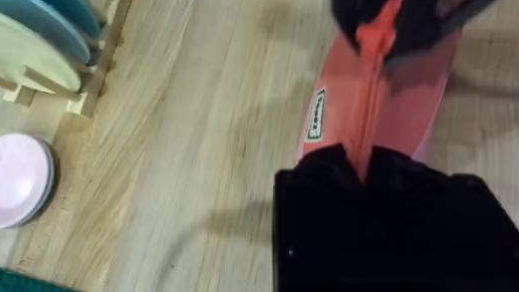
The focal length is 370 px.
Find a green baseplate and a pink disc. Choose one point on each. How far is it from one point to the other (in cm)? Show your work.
Green baseplate: at (15, 289), depth ~ 28.7 cm
Pink disc: at (6, 178), depth ~ 31.1 cm
Gap in the image plane ~ 8.8 cm
Depth gap = 31.1 - 28.7 = 2.4 cm
Total distance = sqrt(gap in the image plane**2 + depth gap**2) = sqrt(8.8**2 + 2.4**2) = 9.1 cm
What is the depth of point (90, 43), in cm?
31.3
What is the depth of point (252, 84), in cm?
30.5
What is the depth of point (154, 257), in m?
0.278
